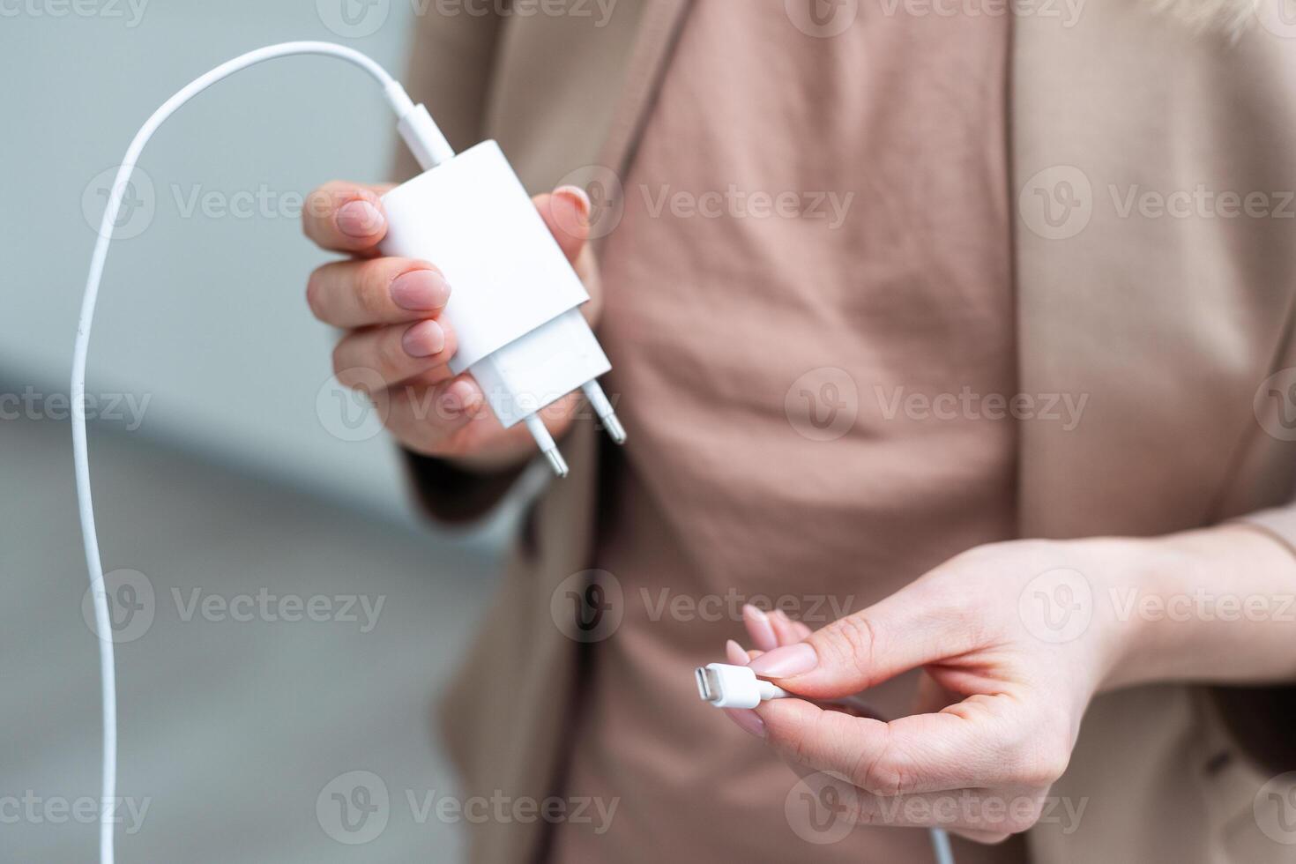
Input: camera to the white power adapter near (502, 289) distance pls
I need it in cm.
Output: The depth is 31.6 cm.
Input: camera to the point at (787, 414) distance pls
I need it in cm.
Output: The depth is 37.5 cm.
Input: camera to the point at (1010, 211) distance pls
I need it in cm.
Output: The depth is 35.2 cm.
Input: camera to the point at (413, 245) distance pls
I need it in cm.
Output: The depth is 32.0 cm.
Input: camera to the point at (1162, 184) distance pls
I need it in cm.
Output: The depth is 34.1 cm.
Input: How far is the white power adapter near (502, 289) away from the point at (1010, 211), in cm?
Output: It's about 13.9 cm.
Input: Not the pixel distance, the real one: how far is the point at (413, 245) from the point at (787, 414), in cm?
Output: They're about 11.8 cm apart.
